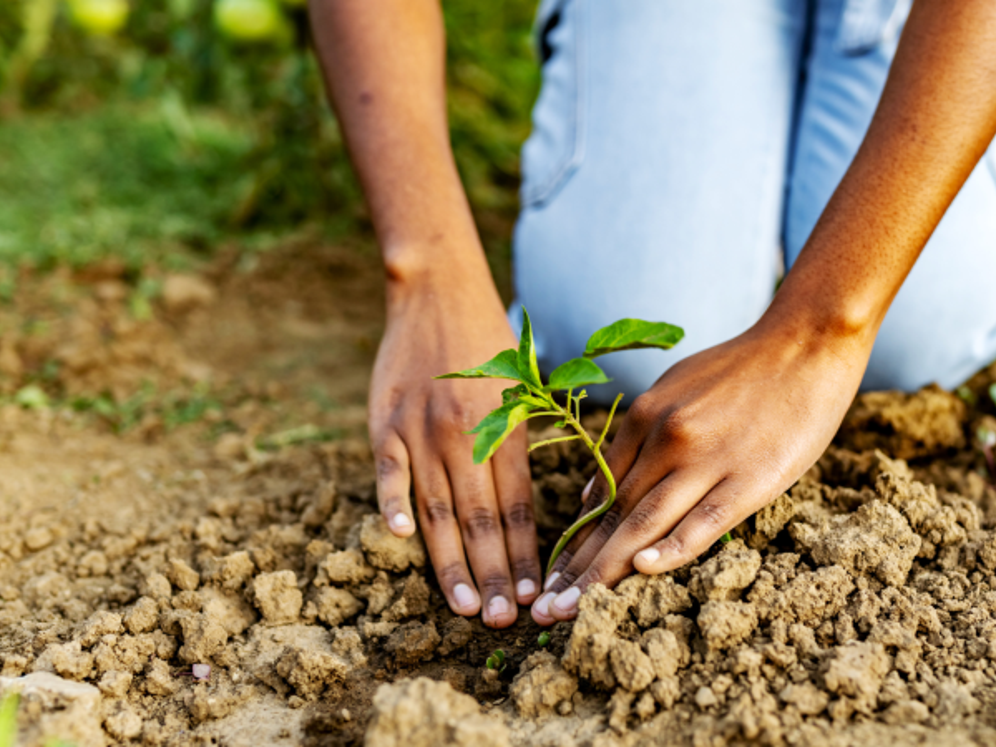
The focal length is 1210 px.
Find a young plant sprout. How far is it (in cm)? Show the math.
Location: (565, 382)
Edge pixels: (482, 462), (638, 319)
Size in the image = √((638 - 482)² + (462 - 319)²) = 212 px
True size ≈ 10.5 cm
Depth = focal length × true size / size in the image = 1210 × 10.5 / 212 = 59.9 cm
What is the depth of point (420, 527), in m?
0.692
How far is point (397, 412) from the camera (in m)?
0.708
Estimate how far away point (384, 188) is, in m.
0.776
